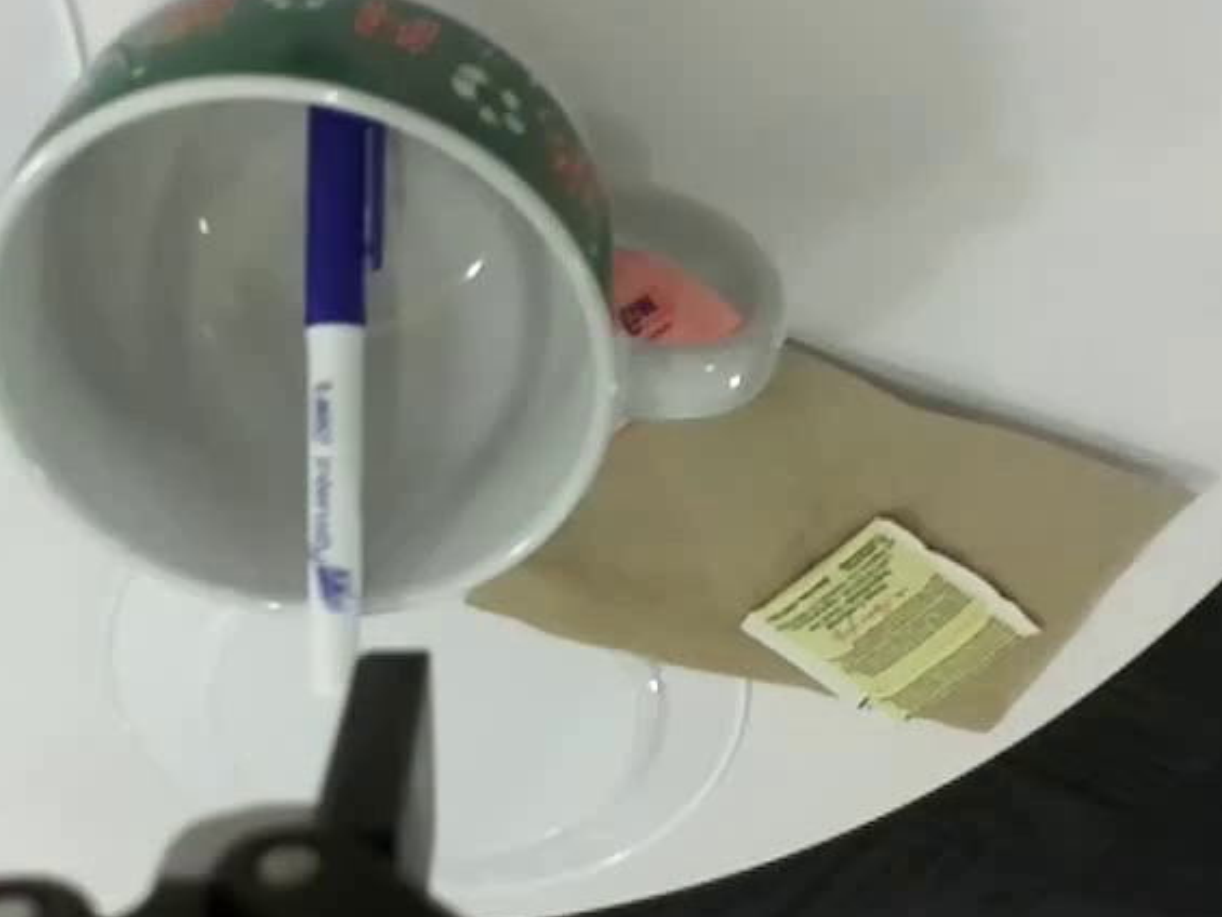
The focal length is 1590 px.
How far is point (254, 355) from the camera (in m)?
0.369
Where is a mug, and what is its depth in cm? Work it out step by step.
Position in the image: (137, 336)
Opposite edges: (131, 557), (548, 85)
Apparent span = √((548 - 131)² + (557 - 85)²) = 630 px
Physical span ≈ 12.5 cm
Depth = focal length · physical span / apparent span = 1590 · 12.5 / 630 = 31.5 cm
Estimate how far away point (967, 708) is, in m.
0.469
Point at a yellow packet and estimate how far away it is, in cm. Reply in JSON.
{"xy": [885, 621], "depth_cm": 44.3}
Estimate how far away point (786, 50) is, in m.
0.344
